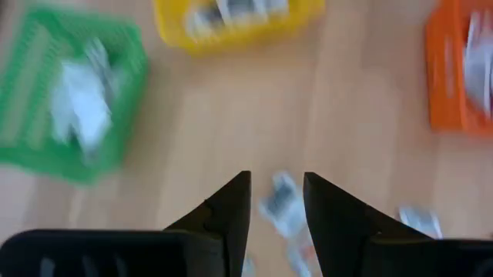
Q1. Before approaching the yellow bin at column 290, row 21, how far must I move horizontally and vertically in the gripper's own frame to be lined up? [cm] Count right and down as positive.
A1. +2.8, -8.1

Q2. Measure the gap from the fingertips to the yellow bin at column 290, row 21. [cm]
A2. 18.3

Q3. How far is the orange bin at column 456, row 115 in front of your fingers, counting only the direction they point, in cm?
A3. 12.4

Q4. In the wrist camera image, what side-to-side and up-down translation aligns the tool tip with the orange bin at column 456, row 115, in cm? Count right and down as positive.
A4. +17.9, -0.1

